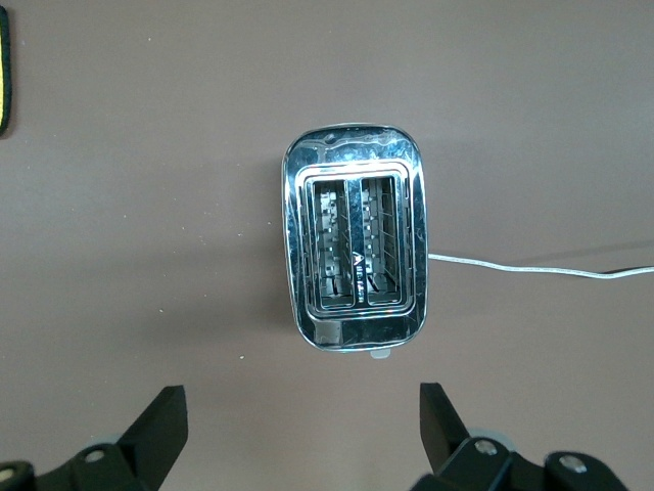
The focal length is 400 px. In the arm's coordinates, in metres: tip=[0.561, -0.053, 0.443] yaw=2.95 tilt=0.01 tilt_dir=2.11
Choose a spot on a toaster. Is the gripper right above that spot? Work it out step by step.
Toaster: pixel (357, 251)
Where the gripper would land: (315, 272)
Offset right in the picture ≈ 0.046 m
Offset up in the picture ≈ 0.022 m
Picture right, in the arm's axes = (cos(yaw), sin(yaw)) = (cos(2.95), sin(2.95)) = (-0.982, 0.190)
Picture up, in the arm's axes = (-sin(yaw), cos(yaw)) = (-0.190, -0.982)
Move = offset right × picture right + offset up × picture up = 0.046 × (-0.982, 0.190) + 0.022 × (-0.190, -0.982) = (-0.049, -0.013) m
New position = tip + move = (0.561, -0.053) + (-0.049, -0.013) = (0.512, -0.066) m
Length of the move = √((-0.049)² + (-0.013)²) = 0.051 m
Lined up (within 0.02 m)? 0.051 ≥ 0.02, so no
